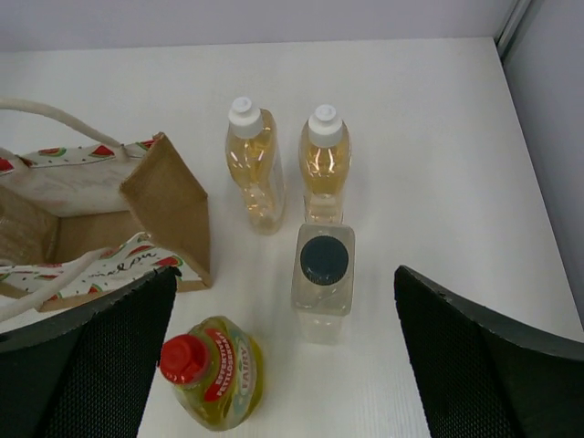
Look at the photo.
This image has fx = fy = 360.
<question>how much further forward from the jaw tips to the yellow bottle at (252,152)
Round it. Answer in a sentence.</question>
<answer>Along the gripper's pointing direction, the yellow bottle at (252,152) lies ahead of the fingertips by 19 centimeters.</answer>
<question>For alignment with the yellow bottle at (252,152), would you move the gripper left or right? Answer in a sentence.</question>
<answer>Compared with the jaws, the yellow bottle at (252,152) is off to the left.</answer>
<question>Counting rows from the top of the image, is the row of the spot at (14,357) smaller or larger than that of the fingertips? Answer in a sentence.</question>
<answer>The row number is larger for the spot at (14,357).</answer>
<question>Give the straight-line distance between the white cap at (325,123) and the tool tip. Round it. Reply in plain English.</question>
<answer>Distance from the fingertips to the white cap at (325,123): 19 centimeters.</answer>
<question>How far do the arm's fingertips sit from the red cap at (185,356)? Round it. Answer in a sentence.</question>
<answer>From the fingertips, the distance to the red cap at (185,356) comes to 10 centimeters.</answer>
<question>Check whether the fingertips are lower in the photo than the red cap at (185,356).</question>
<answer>No.</answer>
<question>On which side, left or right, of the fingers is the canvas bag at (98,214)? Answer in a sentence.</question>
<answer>Horizontally, the canvas bag is offset from the gripper to the left.</answer>
